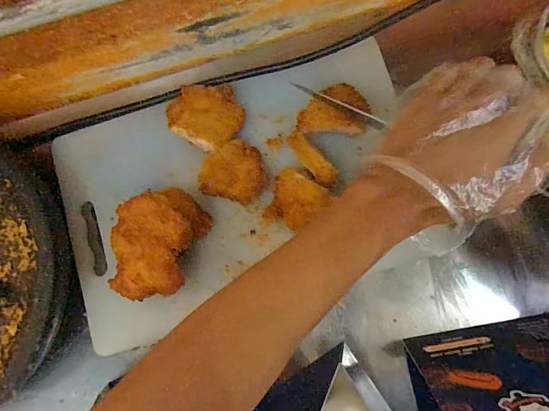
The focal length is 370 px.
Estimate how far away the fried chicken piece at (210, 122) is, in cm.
36.6
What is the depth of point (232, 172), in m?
0.352
